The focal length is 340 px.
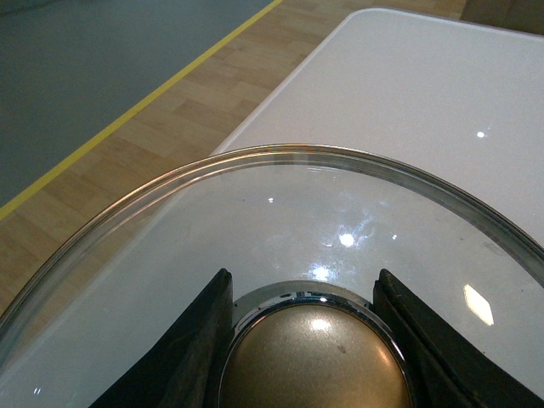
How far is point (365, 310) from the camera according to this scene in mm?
81

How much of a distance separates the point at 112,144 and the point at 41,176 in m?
0.307

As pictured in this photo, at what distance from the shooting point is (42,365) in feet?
0.483

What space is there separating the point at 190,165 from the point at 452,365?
0.144 m

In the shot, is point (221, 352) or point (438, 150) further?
point (438, 150)

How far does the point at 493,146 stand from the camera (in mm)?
321

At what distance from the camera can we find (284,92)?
1.254ft

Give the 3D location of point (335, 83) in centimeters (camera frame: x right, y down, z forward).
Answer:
(7.3, -14.4, 39.0)

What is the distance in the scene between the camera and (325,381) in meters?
0.072

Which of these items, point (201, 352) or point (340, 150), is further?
point (340, 150)

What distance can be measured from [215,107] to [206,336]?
1643mm

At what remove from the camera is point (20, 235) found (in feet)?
3.981

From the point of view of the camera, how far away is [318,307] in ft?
0.266

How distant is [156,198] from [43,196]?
142.4 centimetres

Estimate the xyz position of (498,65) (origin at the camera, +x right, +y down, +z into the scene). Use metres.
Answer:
(0.270, -0.171, 0.401)

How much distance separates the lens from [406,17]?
48.0cm

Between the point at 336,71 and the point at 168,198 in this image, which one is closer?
the point at 168,198
